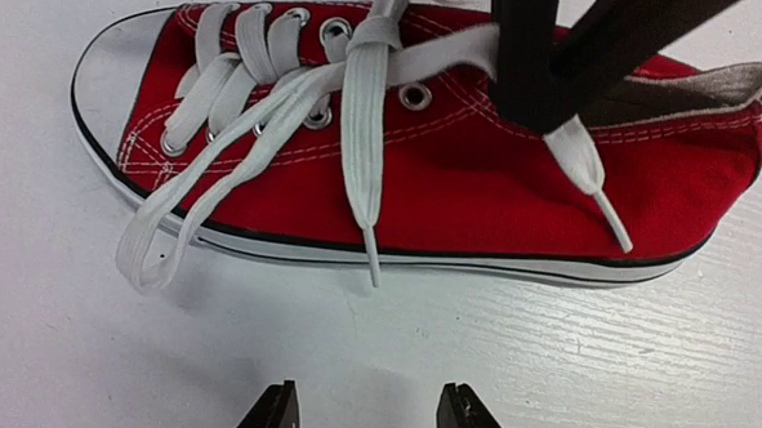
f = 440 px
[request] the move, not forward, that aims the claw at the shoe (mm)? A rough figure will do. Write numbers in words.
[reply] left by twenty-two millimetres / up by forty-three millimetres
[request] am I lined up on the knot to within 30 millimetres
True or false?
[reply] false
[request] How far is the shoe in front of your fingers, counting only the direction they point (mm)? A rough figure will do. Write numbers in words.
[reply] sixty-four millimetres
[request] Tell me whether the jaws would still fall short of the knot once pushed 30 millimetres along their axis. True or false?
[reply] true
